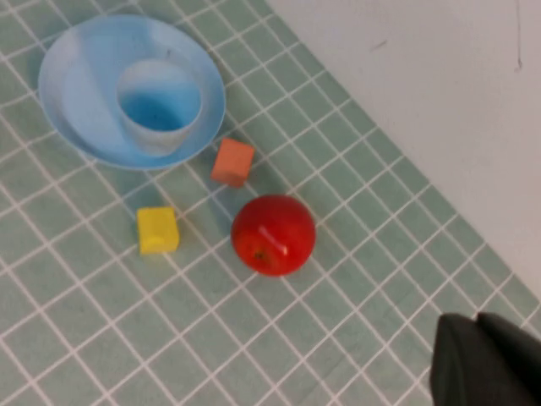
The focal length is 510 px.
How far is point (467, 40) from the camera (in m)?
0.492
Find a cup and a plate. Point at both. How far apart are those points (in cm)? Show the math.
Cup: pixel (159, 105), depth ≈ 56.3 cm
Plate: pixel (72, 75), depth ≈ 54.7 cm
Gap in the image plane ≈ 9.3 cm
Depth gap = 56.3 - 54.7 = 1.6 cm
Straight-line distance = sqrt(gap in the image plane^2 + depth gap^2) = sqrt(9.3^2 + 1.6^2) = 9.4 cm
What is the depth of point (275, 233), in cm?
47.5
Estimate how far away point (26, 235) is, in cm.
48.0
